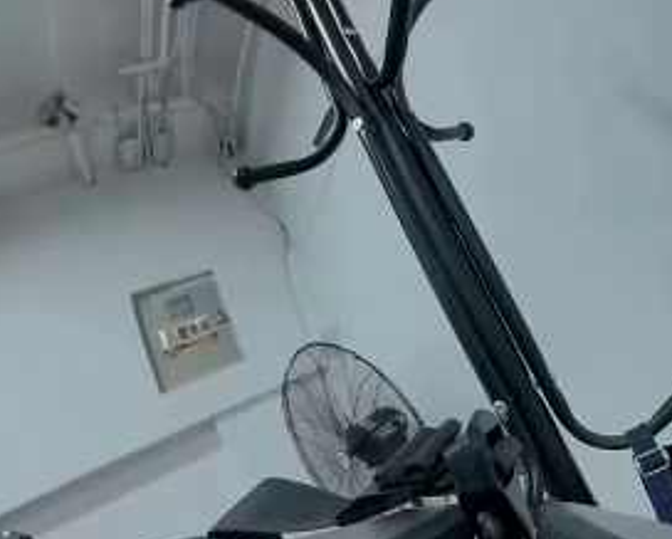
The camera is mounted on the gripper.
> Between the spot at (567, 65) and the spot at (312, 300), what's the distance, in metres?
1.845 metres
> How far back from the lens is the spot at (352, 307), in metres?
1.861 metres
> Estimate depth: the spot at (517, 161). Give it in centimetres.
83.5 centimetres
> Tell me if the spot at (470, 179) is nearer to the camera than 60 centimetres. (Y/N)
N
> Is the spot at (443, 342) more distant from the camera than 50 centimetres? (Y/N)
Y
